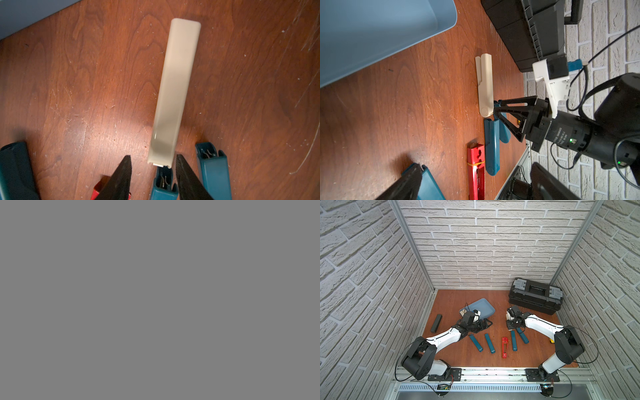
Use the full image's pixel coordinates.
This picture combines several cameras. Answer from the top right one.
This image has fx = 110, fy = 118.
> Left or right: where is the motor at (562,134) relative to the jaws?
right
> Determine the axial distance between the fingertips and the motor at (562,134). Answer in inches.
3.1 in
